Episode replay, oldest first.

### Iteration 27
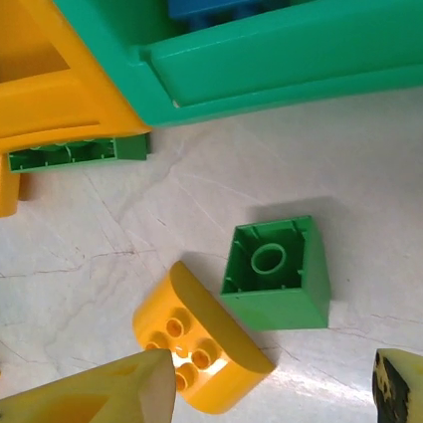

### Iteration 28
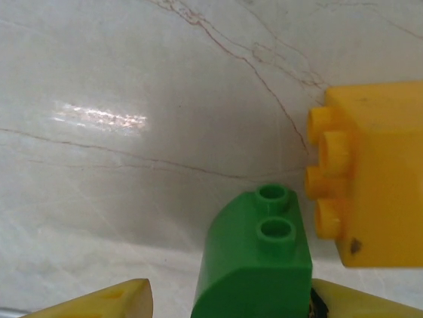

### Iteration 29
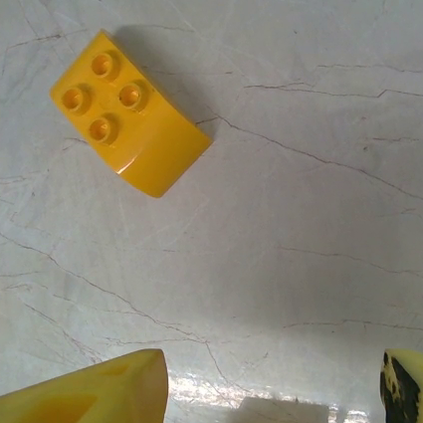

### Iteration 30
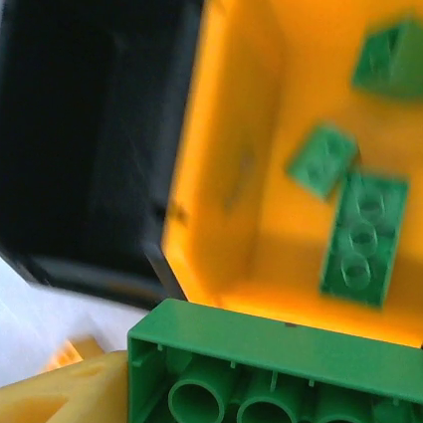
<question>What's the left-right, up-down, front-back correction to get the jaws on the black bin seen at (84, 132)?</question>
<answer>11.9 centimeters to the left; 1.5 centimeters up; 18.0 centimeters forward</answer>
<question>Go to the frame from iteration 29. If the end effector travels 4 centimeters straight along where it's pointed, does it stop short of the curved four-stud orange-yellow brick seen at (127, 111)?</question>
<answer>yep</answer>
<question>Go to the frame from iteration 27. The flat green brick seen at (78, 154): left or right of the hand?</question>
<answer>left</answer>
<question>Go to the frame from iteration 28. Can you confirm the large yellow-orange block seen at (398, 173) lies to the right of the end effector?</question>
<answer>yep</answer>
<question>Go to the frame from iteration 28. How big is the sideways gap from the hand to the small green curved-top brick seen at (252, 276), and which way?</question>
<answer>0.6 centimeters to the right</answer>
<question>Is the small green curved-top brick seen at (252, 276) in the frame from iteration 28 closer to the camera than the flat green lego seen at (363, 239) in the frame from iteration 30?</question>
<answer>yep</answer>
